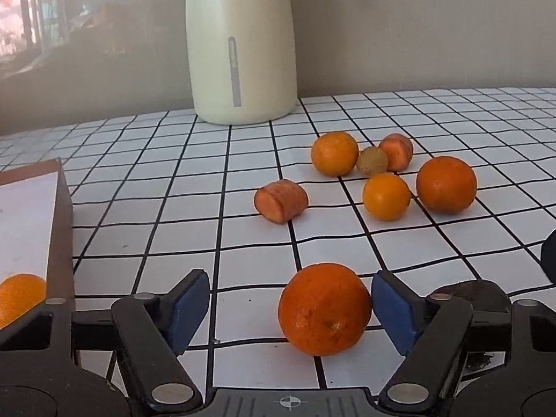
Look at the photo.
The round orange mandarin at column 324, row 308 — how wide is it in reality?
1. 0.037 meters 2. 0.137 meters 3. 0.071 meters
1.
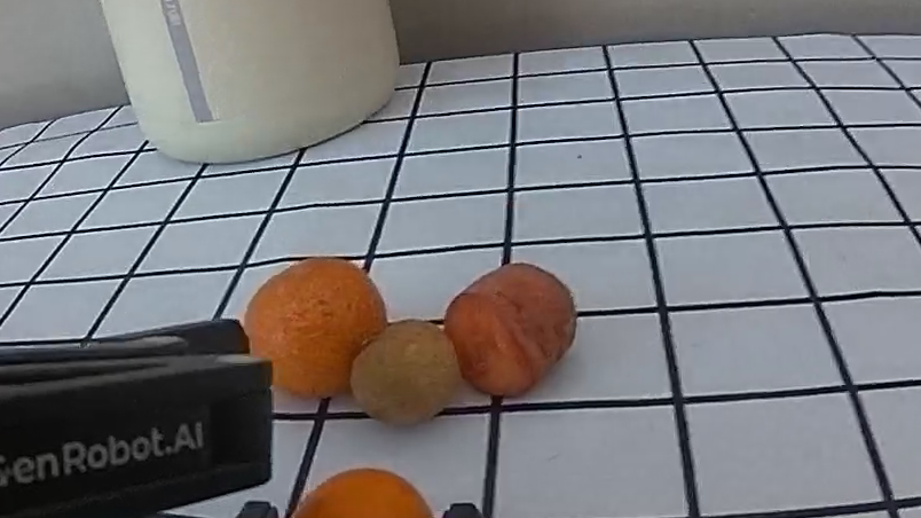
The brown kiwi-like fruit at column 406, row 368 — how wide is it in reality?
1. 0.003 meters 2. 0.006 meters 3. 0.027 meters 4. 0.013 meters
3.
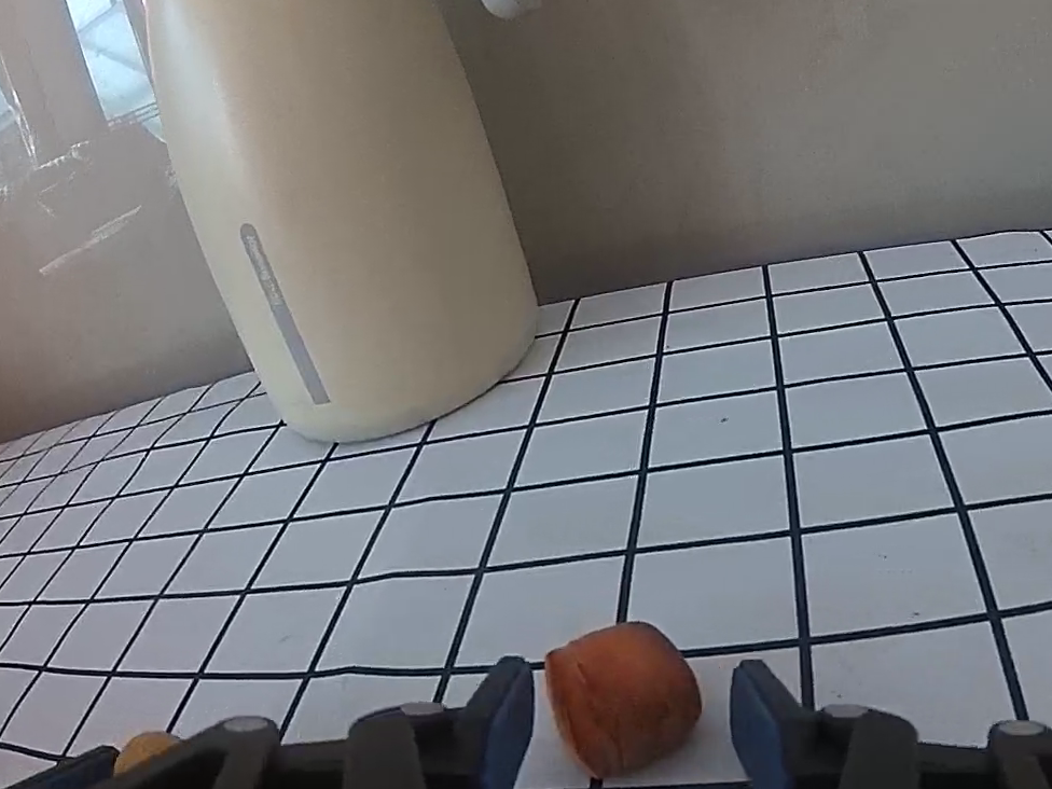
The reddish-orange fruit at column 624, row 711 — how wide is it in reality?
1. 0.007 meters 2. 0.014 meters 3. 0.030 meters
3.
